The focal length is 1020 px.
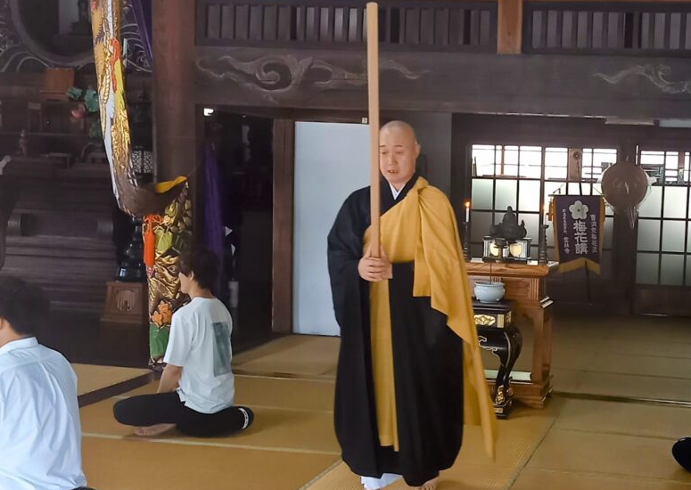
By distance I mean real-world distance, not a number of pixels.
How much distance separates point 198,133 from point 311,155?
1.78 m

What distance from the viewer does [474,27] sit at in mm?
5618

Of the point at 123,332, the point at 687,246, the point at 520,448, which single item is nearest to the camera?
the point at 520,448

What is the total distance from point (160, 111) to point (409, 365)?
2903 millimetres

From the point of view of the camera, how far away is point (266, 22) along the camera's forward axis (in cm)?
587

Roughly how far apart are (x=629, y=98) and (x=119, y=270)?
448cm

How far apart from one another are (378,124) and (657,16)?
8.52ft

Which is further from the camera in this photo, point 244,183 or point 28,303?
point 244,183

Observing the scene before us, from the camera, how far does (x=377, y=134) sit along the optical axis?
11.5 feet

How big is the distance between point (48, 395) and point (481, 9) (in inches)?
132

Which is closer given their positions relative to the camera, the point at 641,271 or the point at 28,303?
the point at 28,303

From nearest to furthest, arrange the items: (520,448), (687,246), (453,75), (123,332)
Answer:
(520,448), (453,75), (123,332), (687,246)

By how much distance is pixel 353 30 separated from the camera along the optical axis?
5.75 meters

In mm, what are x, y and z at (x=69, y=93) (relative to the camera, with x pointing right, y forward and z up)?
(-2307, 8642, 1268)

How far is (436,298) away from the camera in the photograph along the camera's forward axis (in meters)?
3.70

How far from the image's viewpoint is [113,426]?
4.90 meters

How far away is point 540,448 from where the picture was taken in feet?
15.3

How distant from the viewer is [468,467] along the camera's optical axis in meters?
4.35

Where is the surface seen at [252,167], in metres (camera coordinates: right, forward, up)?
(-0.70, 7.79, 0.59)

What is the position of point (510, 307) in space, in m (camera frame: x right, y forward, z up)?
(0.88, 5.43, -0.34)

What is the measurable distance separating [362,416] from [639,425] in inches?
79.4

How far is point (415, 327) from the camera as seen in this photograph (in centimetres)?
376

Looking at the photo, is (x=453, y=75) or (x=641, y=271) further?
(x=641, y=271)
